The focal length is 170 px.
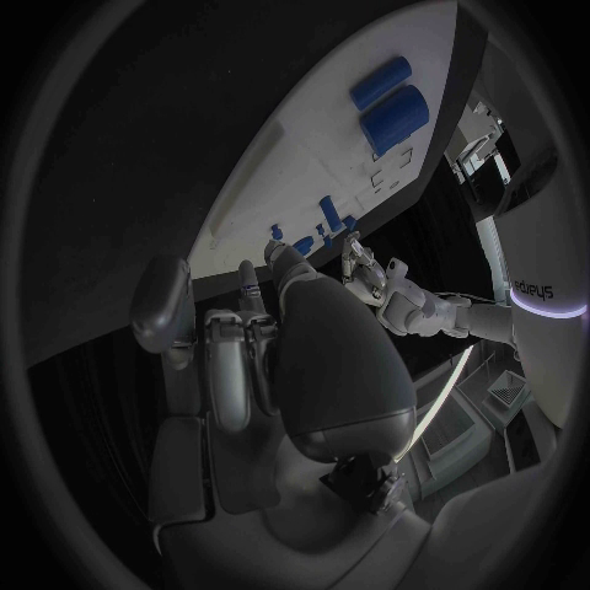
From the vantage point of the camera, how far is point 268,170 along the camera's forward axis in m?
0.114

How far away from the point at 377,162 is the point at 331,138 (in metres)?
0.083

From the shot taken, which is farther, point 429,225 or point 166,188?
point 429,225

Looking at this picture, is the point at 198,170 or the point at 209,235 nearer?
the point at 198,170

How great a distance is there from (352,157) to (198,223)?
18.4 cm

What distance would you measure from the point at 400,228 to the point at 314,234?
4.578ft

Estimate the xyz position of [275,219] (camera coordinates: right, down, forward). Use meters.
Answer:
(-0.017, -0.071, 0.186)

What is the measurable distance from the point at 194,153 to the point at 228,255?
0.149m

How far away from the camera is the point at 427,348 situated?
3.888 ft

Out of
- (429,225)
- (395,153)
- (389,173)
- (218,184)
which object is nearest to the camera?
(218,184)

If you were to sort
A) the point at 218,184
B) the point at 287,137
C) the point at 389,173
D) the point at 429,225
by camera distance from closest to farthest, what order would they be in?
the point at 287,137 → the point at 218,184 → the point at 389,173 → the point at 429,225

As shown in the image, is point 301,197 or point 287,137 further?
point 301,197

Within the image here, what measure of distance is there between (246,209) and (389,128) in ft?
0.471

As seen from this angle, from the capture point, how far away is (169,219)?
4.81 inches

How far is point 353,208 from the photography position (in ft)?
1.011

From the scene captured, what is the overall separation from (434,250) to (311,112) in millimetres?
1643

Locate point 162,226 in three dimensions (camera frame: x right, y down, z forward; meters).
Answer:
(-0.122, -0.052, 0.124)

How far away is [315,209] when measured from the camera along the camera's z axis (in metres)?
0.212

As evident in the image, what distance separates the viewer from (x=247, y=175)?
0.375ft

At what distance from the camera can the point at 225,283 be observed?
346mm

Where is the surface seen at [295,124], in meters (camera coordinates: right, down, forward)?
(0.004, -0.104, 0.101)

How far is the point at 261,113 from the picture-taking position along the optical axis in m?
0.089

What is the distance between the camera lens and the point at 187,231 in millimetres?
151
